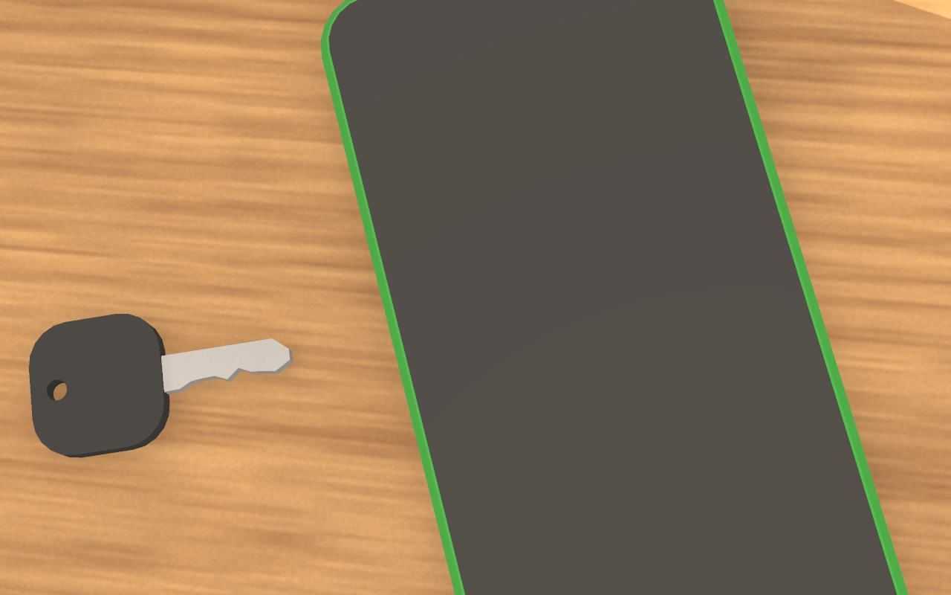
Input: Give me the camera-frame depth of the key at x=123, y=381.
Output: 352mm
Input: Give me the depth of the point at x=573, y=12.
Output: 351mm
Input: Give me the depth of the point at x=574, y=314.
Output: 338mm
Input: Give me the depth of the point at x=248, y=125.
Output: 364mm
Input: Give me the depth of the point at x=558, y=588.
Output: 327mm
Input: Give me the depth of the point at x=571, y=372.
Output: 336mm
